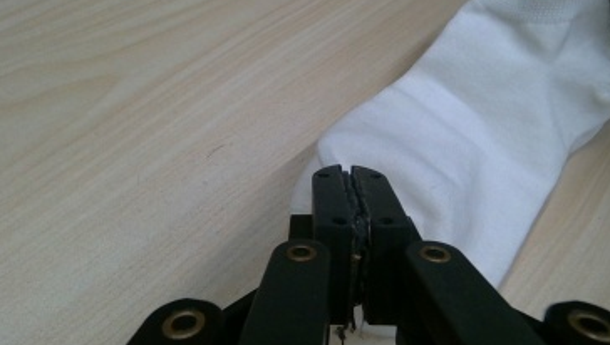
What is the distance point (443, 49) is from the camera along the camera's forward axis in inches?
6.54

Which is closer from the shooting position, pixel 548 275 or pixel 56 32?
pixel 548 275

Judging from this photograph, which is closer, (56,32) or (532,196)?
(532,196)

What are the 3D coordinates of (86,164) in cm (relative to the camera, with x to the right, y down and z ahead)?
(-8.5, -0.3, 14.4)

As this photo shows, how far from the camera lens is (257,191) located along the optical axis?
0.147 meters

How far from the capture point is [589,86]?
0.166m

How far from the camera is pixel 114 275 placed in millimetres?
125

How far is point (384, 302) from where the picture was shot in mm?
78

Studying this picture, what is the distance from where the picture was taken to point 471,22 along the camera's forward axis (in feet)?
0.547

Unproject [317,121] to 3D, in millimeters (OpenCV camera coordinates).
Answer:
(6, -23, 168)

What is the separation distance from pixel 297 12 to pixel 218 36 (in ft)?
0.155

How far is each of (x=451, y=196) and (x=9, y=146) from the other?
168 mm

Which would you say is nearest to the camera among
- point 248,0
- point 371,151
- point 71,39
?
point 371,151

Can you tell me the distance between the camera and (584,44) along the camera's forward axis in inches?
6.59

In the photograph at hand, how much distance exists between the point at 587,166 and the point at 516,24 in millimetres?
79

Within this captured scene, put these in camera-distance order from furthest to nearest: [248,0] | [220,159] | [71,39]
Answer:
[248,0] > [71,39] > [220,159]

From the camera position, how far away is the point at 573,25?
0.163 metres

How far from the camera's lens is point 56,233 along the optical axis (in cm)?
13.0

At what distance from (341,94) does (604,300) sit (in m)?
0.142

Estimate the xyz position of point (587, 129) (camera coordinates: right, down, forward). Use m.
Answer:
(0.135, -0.020, 0.169)

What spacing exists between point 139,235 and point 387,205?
0.311ft

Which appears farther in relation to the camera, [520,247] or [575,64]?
[575,64]

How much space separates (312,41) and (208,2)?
0.060 meters
